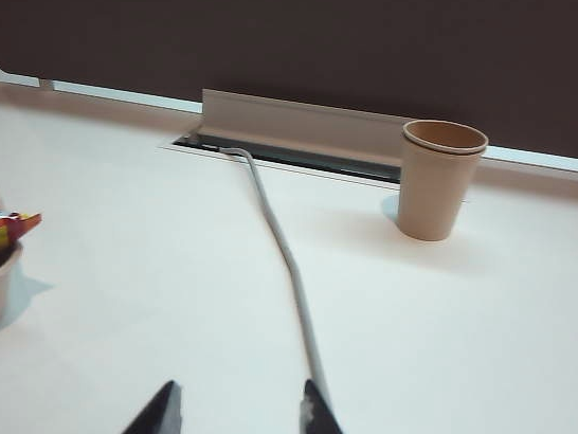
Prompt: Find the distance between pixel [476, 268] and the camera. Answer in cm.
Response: 43 cm

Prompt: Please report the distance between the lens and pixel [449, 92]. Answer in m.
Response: 0.63 m

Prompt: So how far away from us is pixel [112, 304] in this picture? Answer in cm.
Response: 35 cm

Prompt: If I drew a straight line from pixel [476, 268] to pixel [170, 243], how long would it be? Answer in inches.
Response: 11 in

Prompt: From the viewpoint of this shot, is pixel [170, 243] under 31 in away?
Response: Yes

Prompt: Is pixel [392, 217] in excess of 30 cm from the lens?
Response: Yes

